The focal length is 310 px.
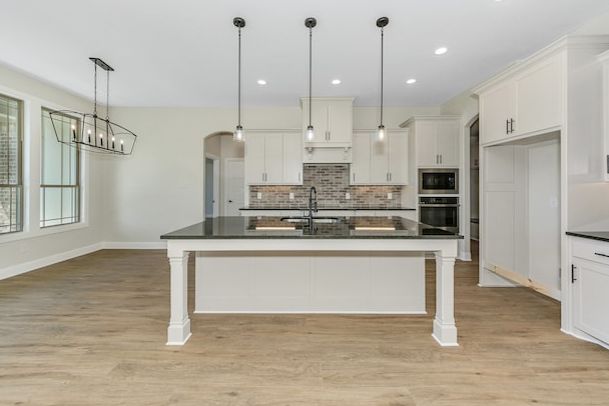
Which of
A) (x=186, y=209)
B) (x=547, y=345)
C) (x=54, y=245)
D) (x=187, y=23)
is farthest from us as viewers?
(x=186, y=209)

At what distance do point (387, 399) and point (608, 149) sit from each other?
263 cm

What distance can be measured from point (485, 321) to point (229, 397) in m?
2.34

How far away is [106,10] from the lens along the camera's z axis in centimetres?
268

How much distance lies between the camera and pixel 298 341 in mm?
2438

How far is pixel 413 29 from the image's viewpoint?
3.01 meters

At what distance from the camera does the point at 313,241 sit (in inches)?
93.1

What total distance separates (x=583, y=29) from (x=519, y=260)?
99.4 inches

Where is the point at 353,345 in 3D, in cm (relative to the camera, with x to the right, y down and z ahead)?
(37, 109, 238)

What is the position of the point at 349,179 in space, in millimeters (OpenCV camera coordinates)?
(835, -445, 5780)

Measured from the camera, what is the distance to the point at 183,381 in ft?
6.33

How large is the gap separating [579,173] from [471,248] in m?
4.21

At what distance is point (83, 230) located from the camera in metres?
5.51

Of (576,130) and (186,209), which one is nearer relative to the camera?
(576,130)

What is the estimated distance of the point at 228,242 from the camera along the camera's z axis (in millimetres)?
2338

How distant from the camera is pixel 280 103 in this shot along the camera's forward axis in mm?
5610

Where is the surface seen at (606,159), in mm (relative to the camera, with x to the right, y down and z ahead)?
(2457, -356, 2529)

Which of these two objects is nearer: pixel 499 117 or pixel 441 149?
pixel 499 117

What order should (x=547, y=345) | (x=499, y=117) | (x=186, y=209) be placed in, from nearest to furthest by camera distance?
(x=547, y=345)
(x=499, y=117)
(x=186, y=209)

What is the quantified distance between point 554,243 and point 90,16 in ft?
17.3

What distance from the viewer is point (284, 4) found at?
261 cm

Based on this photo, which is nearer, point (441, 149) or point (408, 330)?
point (408, 330)

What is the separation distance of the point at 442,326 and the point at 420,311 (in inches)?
21.9
